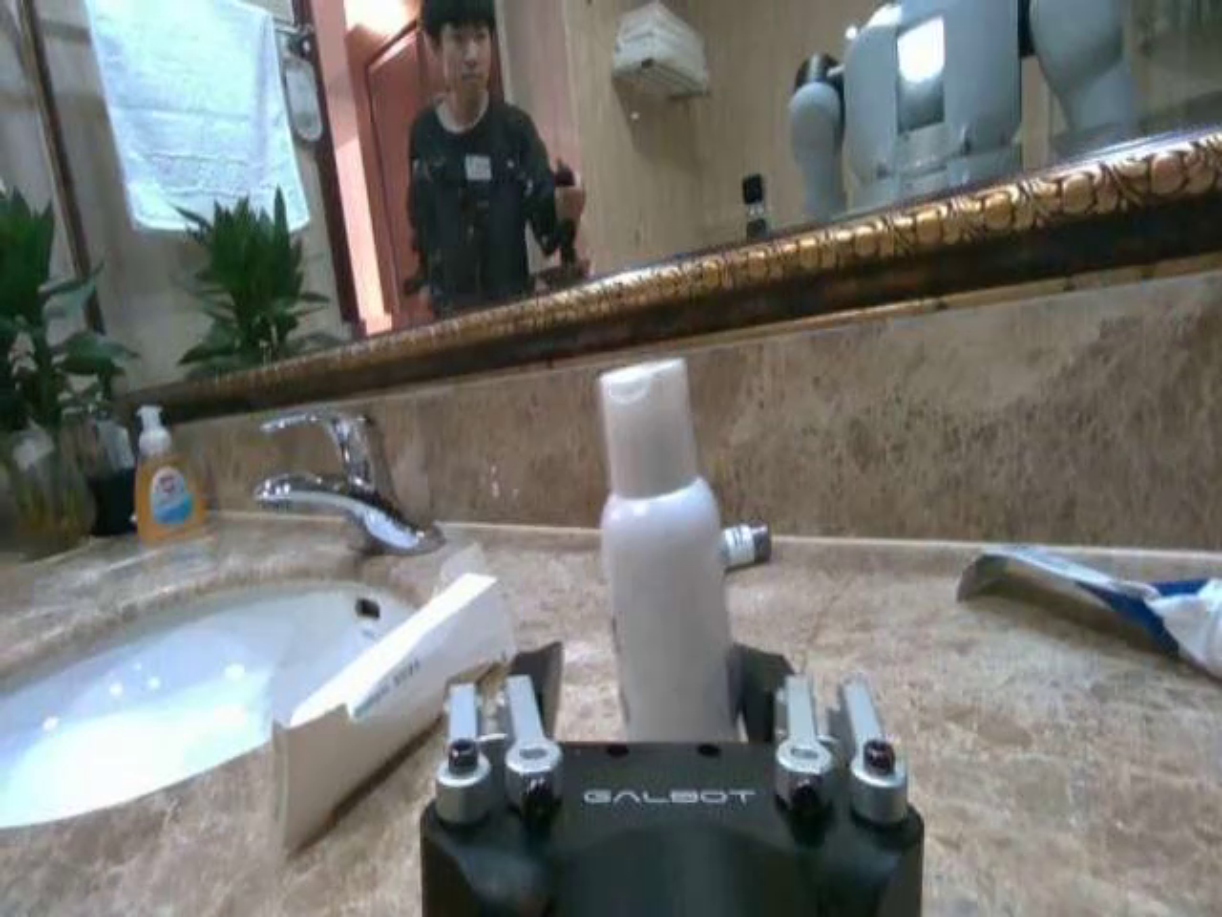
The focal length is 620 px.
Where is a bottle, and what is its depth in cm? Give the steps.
Pixel: (661, 554)
Edges: (603, 557), (725, 547)
Apparent size = sqrt((725 - 603)^2 + (557 - 547)^2) = 122 px
Physical size ≈ 3.9 cm
Distance from the camera = focal length * physical size / apparent size = 620 * 3.9 / 122 = 19.8 cm
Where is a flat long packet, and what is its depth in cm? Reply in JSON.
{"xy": [382, 698], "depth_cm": 31.1}
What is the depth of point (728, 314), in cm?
49.6
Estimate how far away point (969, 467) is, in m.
0.418
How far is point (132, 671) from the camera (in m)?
0.580
